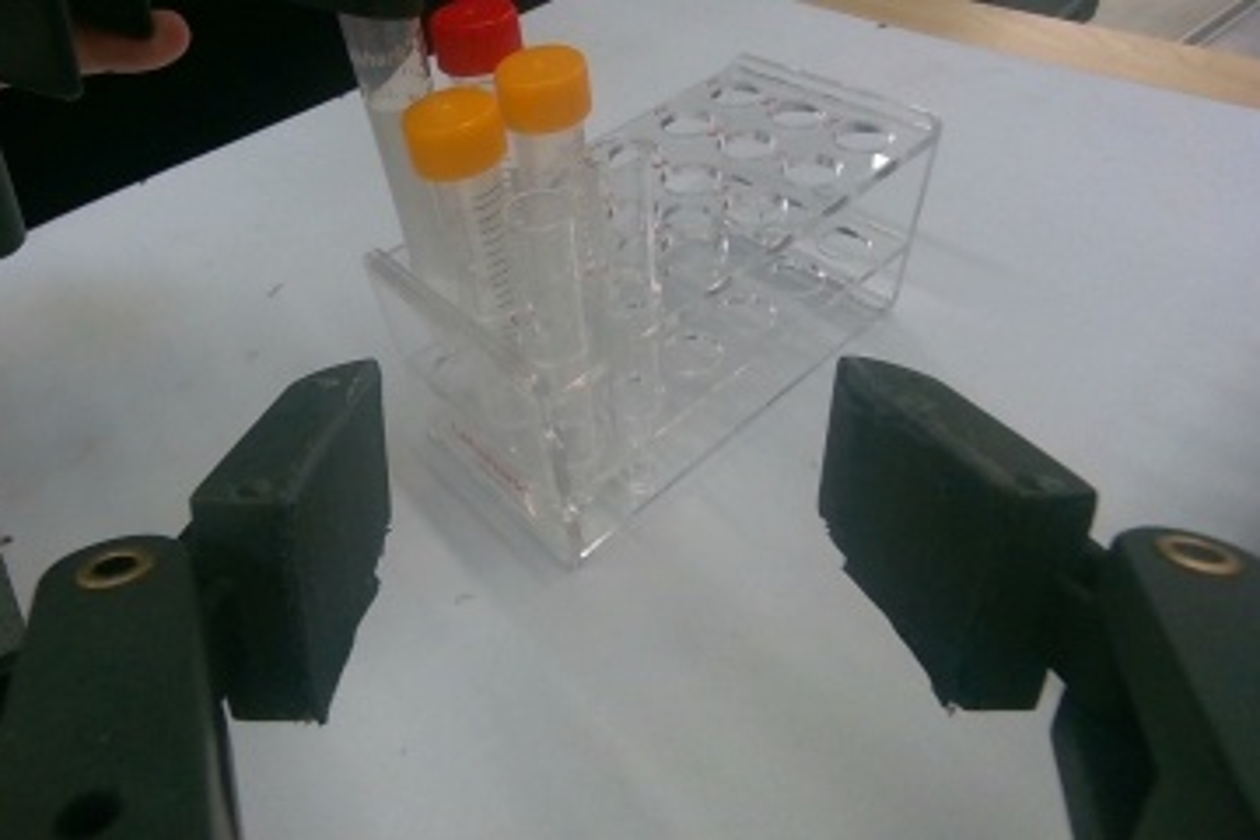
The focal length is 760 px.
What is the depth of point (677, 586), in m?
0.21
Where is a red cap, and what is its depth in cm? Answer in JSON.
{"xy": [477, 43], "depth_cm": 17.2}
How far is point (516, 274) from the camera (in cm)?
18.0
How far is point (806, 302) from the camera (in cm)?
27.3
